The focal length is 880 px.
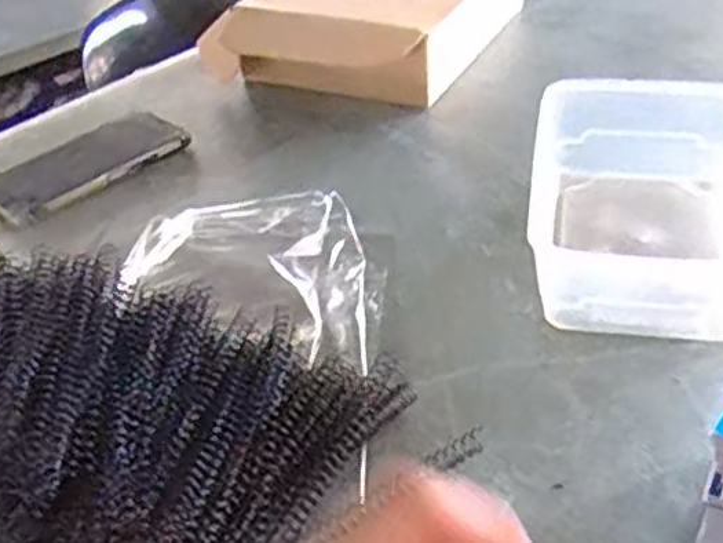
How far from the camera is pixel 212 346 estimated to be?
50.3 cm

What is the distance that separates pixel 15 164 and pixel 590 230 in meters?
0.50

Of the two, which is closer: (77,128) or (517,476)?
(517,476)

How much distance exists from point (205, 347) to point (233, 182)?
28.3 cm

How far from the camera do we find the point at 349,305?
59.2cm

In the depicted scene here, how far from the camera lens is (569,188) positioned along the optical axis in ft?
2.25

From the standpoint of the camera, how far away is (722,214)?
2.110 ft

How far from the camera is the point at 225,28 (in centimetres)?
86.3

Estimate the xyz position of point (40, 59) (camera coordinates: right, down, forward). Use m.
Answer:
(-0.500, -0.330, 1.399)

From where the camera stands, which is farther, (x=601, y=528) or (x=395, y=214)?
(x=395, y=214)

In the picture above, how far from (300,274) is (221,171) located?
0.21 meters

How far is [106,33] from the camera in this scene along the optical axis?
1.40 metres

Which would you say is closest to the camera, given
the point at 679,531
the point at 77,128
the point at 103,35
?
the point at 679,531

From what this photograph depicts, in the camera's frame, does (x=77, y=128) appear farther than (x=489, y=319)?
Yes

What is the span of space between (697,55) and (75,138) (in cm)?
64.9

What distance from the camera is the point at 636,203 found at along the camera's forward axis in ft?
2.18

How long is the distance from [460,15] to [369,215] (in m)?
0.29

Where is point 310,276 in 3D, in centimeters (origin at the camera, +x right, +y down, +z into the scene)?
(-3.5, 0.3, 60.9)

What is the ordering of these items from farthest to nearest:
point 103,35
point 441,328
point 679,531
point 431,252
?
1. point 103,35
2. point 431,252
3. point 441,328
4. point 679,531

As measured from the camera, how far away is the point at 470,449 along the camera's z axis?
1.588ft

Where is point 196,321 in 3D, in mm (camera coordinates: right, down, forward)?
(-94, 29, 510)

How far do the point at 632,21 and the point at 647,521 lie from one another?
716mm

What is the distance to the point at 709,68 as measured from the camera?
0.93m
